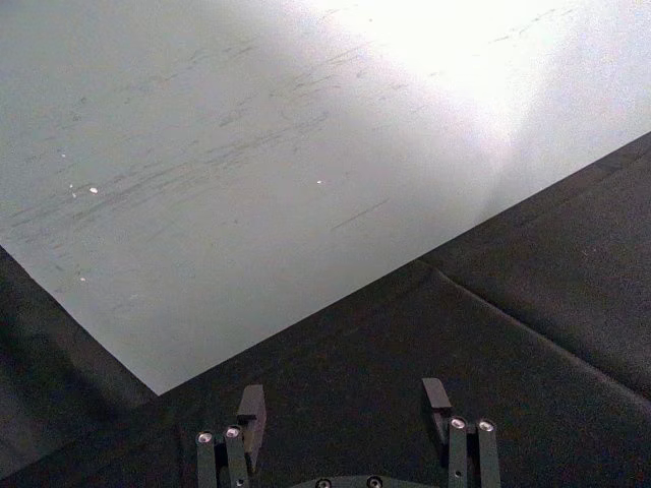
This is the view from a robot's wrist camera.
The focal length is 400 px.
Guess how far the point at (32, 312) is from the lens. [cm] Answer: 51.0 cm.
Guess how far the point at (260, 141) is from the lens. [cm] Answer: 64.0 cm.
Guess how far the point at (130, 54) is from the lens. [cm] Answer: 55.1 cm.
